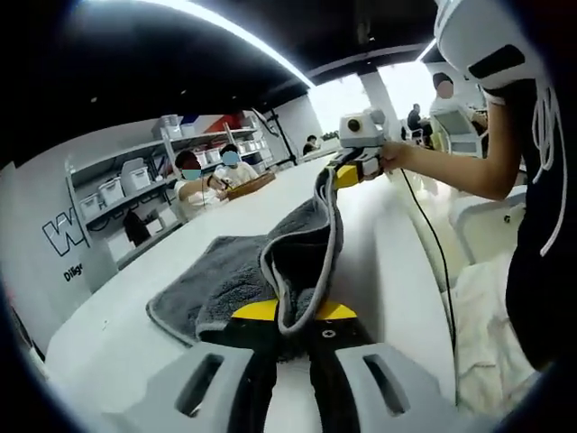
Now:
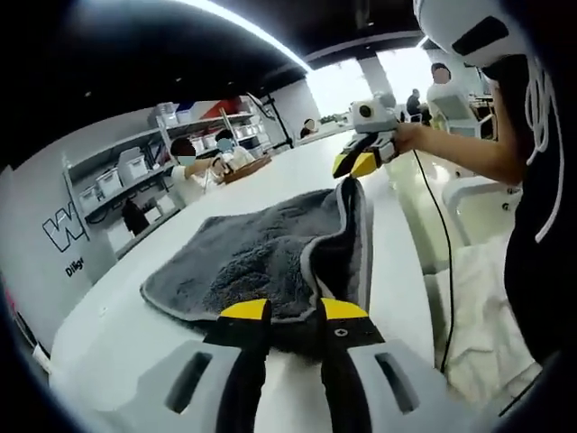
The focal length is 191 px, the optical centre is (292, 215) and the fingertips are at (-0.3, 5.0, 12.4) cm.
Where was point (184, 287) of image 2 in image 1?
[196, 311]
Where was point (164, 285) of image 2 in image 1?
[173, 307]
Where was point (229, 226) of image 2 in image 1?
[240, 249]
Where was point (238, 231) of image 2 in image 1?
[250, 254]
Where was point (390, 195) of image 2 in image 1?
[400, 213]
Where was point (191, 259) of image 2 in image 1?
[201, 280]
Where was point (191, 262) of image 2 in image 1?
[201, 284]
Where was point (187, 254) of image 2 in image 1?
[196, 275]
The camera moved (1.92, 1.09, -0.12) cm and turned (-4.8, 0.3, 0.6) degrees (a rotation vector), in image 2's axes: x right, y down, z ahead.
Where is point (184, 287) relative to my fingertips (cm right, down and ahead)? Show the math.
In image 1: (196, 311)
Lens distortion: too large to triangulate
Estimated depth ~ 21.7 cm
Right of the camera ~ -14.8 cm
Down from the camera ~ 9.8 cm
Offset = (right, down, depth) - fingertips = (-14.8, 9.8, 21.7) - (-0.3, 5.0, 12.4) = (-14.5, 4.8, 9.3) cm
If I closed now, would that point be between the fingertips? no
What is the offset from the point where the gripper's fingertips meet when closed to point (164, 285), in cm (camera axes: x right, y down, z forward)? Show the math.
In image 1: (173, 307)
Lens distortion: too large to triangulate
Estimated depth ~ 23.4 cm
Right of the camera ~ -20.0 cm
Down from the camera ~ 10.9 cm
Offset = (right, down, depth) - fingertips = (-20.0, 10.9, 23.4) - (-0.3, 5.0, 12.4) = (-19.7, 5.9, 11.0) cm
If I closed now, would that point be between the fingertips? no
